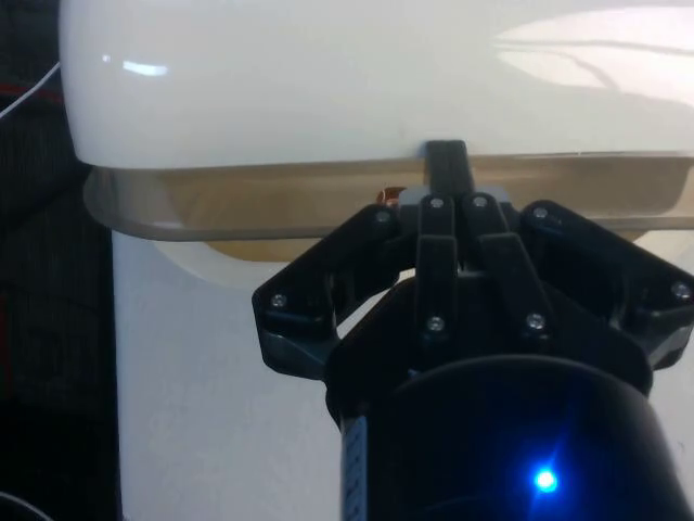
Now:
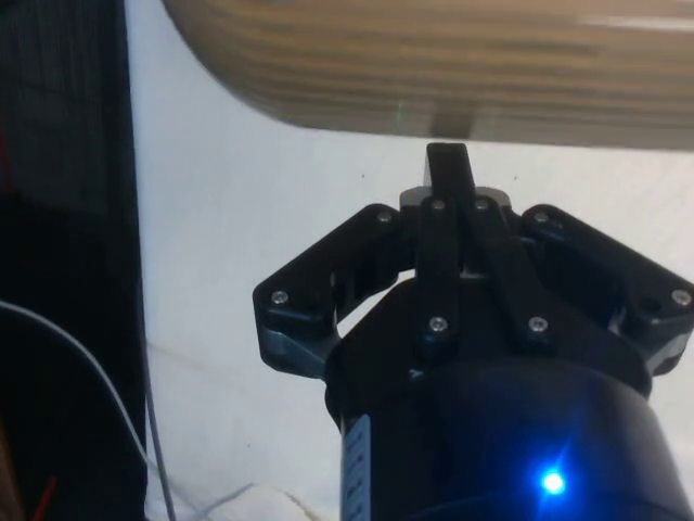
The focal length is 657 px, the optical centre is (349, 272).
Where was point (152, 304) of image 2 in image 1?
[127, 479]
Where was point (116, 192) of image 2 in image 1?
[110, 389]
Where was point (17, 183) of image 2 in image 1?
[16, 387]
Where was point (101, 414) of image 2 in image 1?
out of view
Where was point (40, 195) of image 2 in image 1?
[37, 398]
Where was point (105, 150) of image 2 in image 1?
[101, 350]
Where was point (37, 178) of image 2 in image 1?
[35, 381]
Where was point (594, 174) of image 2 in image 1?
hidden
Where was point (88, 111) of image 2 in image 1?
[87, 315]
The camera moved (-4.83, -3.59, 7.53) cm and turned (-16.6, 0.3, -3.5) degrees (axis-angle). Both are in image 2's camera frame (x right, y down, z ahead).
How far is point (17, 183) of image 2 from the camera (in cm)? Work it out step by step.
In image 1: (16, 387)
Lens distortion: small
Without the rotation = (16, 387) rotated by (16.6, -0.3, 3.5) degrees = (12, 175)
Disparity in y = 175 − 183 = -8 px, too small to triangulate
Depth by eye ≈ 148.8 cm
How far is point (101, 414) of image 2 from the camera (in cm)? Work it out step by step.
In image 1: out of view, so can't triangulate
Depth by eye ≈ 118.8 cm
